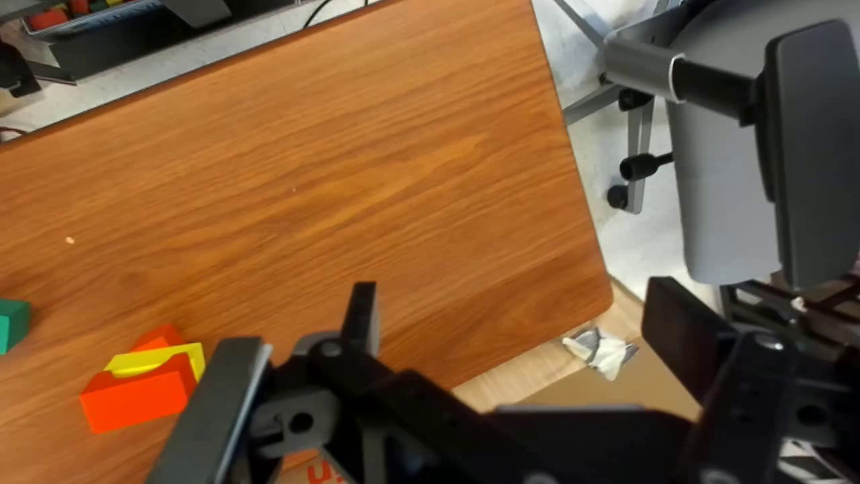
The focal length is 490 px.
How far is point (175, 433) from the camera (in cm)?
8.7
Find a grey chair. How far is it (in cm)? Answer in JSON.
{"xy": [733, 155], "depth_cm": 71.1}
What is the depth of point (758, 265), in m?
0.78
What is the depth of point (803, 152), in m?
0.47
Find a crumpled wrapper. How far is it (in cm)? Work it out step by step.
Location: (600, 351)
Opposite edges: (585, 363), (608, 333)
Apparent size = sqrt((608 - 585)^2 + (363 - 333)^2) = 38 px
Actual size: about 3.7 cm
Distance from the camera = focal length * actual size / apparent size = 490 * 3.7 / 38 = 47.7 cm
